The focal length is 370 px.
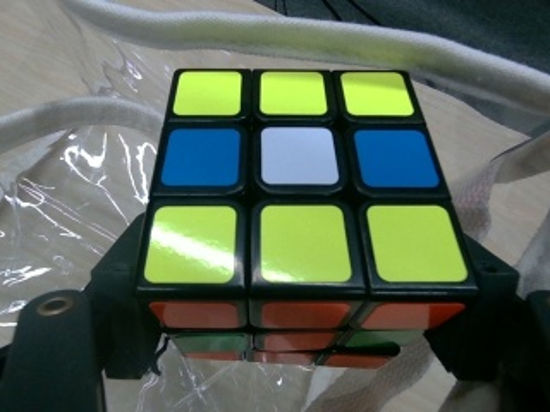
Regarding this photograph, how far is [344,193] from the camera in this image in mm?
75

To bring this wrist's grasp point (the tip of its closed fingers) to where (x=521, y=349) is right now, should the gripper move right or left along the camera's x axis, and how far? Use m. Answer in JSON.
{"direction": "right", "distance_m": 0.041}

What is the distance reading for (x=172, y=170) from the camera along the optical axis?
0.075m

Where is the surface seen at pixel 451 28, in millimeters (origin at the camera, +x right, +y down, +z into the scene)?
(639, -648, 1388)

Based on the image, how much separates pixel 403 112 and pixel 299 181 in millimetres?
30

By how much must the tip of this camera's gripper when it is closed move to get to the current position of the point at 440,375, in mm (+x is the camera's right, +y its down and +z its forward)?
(108, 106, 142)

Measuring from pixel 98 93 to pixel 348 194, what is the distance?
28.3 centimetres

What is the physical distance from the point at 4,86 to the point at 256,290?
1.052 ft

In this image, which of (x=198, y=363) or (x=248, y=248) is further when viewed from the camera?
(x=198, y=363)

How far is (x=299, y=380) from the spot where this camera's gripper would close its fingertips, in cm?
16.1

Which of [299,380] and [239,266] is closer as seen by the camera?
[239,266]

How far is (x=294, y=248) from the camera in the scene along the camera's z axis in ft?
0.222

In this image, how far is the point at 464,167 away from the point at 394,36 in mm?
269

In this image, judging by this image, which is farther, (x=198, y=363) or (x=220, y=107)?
(x=198, y=363)

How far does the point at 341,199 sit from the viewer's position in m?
0.074

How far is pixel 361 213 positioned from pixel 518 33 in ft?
5.745

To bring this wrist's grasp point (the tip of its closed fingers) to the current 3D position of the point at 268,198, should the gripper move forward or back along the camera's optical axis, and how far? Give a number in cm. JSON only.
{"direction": "back", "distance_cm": 3.9}

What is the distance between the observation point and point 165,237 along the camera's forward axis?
6.8 centimetres

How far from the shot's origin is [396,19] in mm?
1364

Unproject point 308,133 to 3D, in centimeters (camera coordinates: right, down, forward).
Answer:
(0.7, -1.6, 8.1)

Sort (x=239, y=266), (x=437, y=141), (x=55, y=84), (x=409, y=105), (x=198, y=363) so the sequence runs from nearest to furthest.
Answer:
(x=239, y=266)
(x=409, y=105)
(x=198, y=363)
(x=55, y=84)
(x=437, y=141)

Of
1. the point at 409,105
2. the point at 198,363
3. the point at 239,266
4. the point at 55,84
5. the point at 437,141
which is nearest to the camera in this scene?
the point at 239,266

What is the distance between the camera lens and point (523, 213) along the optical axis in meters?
0.320

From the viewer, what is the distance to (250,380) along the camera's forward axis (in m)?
0.230

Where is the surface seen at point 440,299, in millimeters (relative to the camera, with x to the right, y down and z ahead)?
(28, 16, 65)

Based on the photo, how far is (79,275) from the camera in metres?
0.234

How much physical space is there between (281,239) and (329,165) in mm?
19
